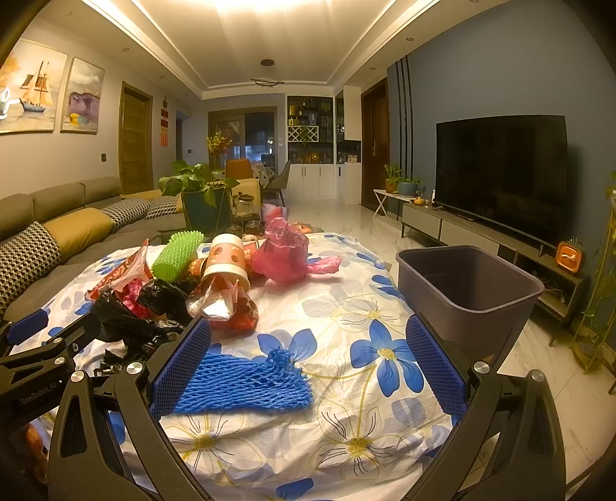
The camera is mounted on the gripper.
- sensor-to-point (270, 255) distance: 36 cm.
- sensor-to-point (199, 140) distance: 438 cm.
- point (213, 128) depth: 438 cm.
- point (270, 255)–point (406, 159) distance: 302 cm.
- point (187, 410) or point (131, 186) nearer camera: Point (187, 410).
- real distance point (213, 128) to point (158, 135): 164 cm.
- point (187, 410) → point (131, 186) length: 332 cm.
